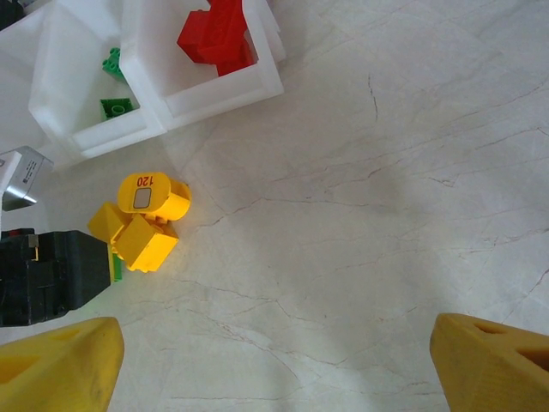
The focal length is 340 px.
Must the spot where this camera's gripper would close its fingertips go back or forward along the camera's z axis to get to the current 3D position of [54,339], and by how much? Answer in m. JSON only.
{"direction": "back", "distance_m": 0.017}

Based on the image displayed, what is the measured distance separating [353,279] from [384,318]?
33mm

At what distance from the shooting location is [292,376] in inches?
9.53

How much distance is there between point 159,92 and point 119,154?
0.380 ft

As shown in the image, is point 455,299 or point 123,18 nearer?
point 455,299

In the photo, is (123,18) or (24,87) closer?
(123,18)

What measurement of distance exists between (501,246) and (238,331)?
0.640ft

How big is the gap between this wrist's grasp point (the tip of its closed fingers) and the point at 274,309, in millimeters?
174

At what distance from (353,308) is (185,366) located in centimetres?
14.9

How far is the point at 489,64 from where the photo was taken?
244 millimetres

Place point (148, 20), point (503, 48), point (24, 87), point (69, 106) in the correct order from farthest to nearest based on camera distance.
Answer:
point (24, 87) > point (69, 106) > point (148, 20) > point (503, 48)

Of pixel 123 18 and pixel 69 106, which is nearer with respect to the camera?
pixel 123 18

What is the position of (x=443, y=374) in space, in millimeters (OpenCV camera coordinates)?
(46, 45, 89)

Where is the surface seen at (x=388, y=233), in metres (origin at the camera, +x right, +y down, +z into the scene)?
(0.084, 0.019, 0.242)

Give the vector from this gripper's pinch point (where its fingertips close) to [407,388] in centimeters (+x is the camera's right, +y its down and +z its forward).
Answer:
(8.6, 8.0, 11.9)

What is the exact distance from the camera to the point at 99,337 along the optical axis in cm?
8.2

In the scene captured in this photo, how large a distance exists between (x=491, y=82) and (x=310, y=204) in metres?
0.157

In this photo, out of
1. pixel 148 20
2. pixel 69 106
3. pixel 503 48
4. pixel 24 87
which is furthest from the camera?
pixel 24 87

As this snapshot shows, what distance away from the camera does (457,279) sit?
217 mm

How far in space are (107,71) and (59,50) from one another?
5.1cm

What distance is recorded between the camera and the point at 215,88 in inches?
11.30

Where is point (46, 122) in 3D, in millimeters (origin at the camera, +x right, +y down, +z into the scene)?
(-221, -84, 330)

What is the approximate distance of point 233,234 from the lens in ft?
0.960

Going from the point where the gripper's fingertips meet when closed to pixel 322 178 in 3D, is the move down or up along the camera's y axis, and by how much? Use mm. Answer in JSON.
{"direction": "up", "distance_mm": 59}

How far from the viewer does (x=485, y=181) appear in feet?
0.738

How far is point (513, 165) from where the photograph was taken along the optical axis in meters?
0.221

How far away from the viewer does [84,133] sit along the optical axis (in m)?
0.336
